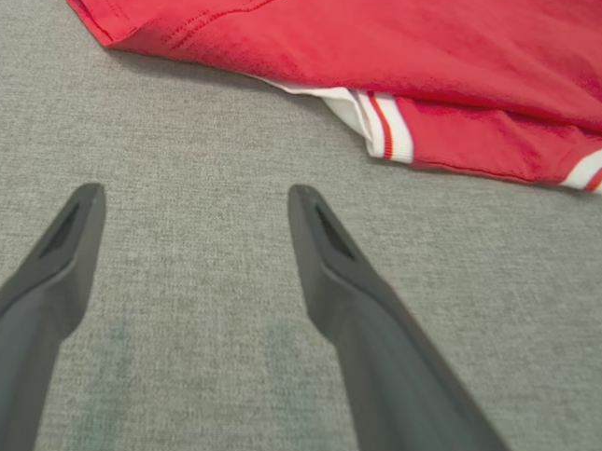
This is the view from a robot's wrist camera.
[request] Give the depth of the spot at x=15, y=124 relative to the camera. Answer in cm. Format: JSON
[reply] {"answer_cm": 16.7}
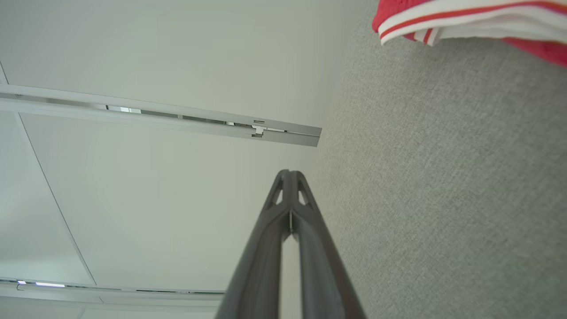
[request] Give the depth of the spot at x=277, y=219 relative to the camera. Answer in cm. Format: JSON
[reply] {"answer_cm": 7.6}
